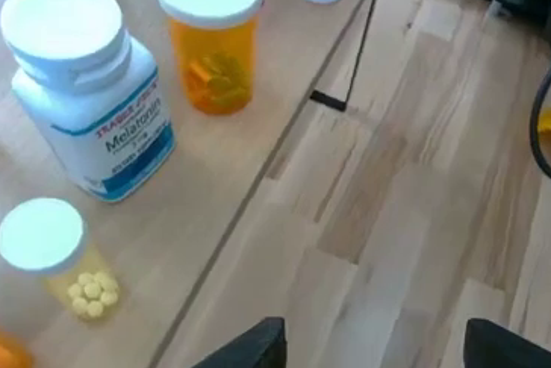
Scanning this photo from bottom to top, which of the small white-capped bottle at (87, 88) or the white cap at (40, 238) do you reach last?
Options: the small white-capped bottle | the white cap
the small white-capped bottle
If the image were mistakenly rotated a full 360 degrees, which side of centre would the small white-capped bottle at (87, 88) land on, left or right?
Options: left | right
left
